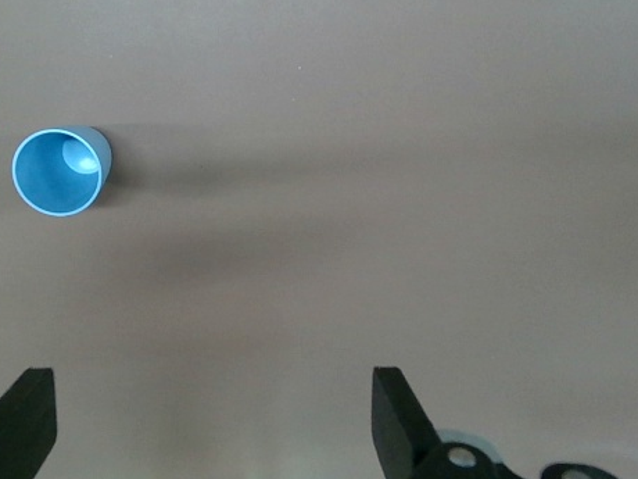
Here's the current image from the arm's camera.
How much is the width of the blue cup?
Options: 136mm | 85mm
85mm
